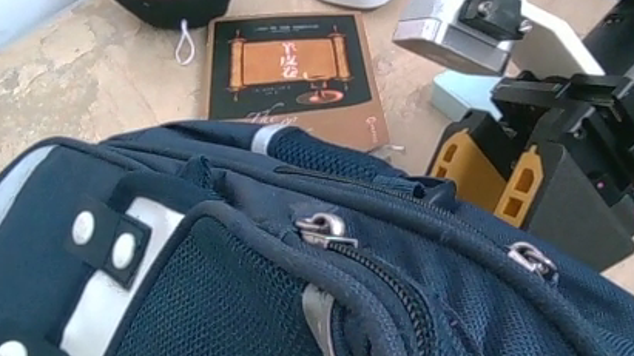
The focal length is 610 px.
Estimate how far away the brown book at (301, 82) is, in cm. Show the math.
Real size ≈ 14.5 cm
Endpoints: (209, 82), (375, 82)
Size in the image = 375 − 209 = 166 px
Depth = focal length × real size ÷ size in the image = 610 × 14.5 ÷ 166 = 53.3 cm
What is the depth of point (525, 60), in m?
0.26
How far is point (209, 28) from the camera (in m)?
0.58
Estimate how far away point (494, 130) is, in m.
0.27
